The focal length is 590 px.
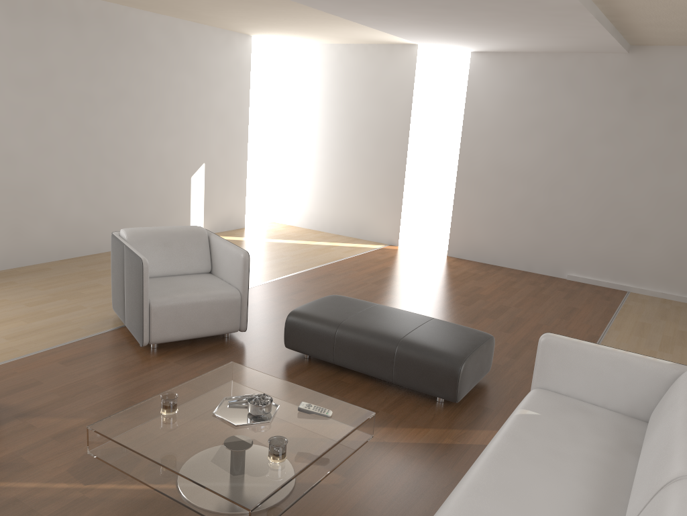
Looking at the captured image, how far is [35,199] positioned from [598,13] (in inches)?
207

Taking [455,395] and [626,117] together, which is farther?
[626,117]

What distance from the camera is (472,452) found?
3.10m

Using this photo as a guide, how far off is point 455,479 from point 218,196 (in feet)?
19.1

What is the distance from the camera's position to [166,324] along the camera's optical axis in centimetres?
400

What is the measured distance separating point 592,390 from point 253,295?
3247 mm

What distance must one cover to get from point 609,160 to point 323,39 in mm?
3804

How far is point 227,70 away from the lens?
7634 mm

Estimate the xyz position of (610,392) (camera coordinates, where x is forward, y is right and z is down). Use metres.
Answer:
(2.87, 1.29, 0.65)

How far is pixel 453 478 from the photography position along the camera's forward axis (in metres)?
2.86

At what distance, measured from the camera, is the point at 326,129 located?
8.34 metres

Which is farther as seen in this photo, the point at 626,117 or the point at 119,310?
the point at 626,117

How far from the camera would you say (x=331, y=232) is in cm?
858

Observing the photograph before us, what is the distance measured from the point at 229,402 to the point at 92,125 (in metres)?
4.44

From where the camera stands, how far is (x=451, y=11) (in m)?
4.70

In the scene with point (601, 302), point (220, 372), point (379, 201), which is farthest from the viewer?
point (379, 201)

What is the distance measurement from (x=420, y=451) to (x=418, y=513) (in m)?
0.50

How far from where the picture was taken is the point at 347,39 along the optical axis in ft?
24.8

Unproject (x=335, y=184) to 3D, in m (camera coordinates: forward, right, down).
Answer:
(8.40, -0.11, -1.04)

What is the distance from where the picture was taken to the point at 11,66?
534cm

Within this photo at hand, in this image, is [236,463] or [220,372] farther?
[220,372]

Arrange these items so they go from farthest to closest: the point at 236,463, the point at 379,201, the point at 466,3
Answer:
the point at 379,201, the point at 466,3, the point at 236,463

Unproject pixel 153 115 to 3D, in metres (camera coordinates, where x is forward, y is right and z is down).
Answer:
(6.77, -2.16, -1.62)
